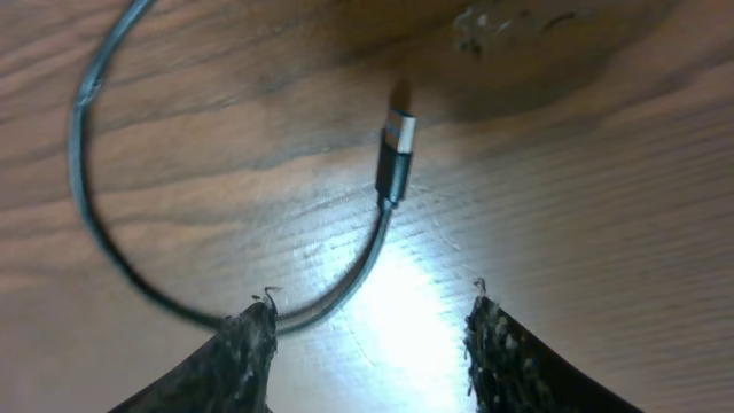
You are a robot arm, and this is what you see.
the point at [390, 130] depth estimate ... 13.7 centimeters
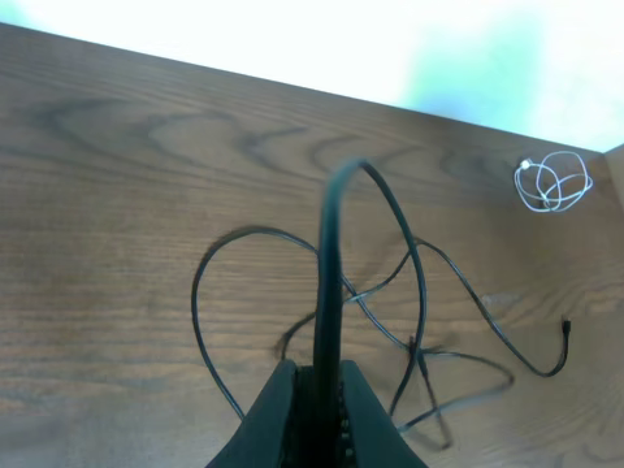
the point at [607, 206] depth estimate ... 90.0 centimeters
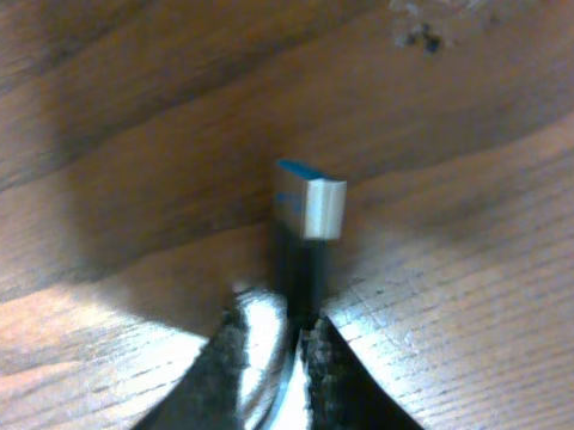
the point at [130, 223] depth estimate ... 8.5 centimeters
